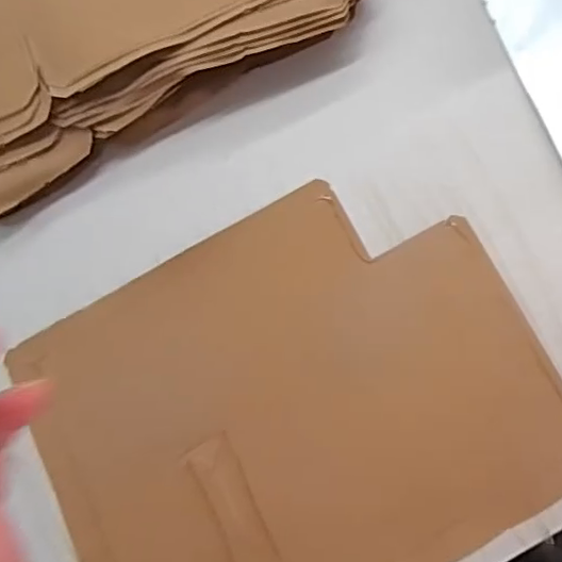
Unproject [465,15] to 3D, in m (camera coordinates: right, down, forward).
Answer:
(0.105, -0.151, 0.319)

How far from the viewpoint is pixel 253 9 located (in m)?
0.32

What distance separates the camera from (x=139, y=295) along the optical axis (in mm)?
336

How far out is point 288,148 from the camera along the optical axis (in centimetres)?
33.1

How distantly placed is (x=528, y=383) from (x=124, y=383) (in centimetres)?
20.4

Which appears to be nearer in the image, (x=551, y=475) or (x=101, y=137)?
(x=551, y=475)

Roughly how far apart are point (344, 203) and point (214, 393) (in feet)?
0.38

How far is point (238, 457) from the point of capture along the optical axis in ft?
1.06

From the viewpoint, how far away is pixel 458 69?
0.32 metres

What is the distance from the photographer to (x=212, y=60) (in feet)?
1.04

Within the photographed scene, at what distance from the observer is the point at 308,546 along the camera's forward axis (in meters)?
0.32

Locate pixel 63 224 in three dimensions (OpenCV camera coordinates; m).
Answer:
(-0.121, -0.035, 0.372)

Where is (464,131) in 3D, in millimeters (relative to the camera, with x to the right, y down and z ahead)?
(101, -82, 315)

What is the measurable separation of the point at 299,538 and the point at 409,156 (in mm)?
198

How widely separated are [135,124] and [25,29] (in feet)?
0.26

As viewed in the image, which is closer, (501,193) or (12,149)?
(501,193)

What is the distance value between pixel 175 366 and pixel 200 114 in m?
0.14

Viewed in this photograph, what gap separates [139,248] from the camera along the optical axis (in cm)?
39.4

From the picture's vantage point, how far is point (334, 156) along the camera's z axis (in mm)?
327

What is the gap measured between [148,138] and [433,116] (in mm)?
158
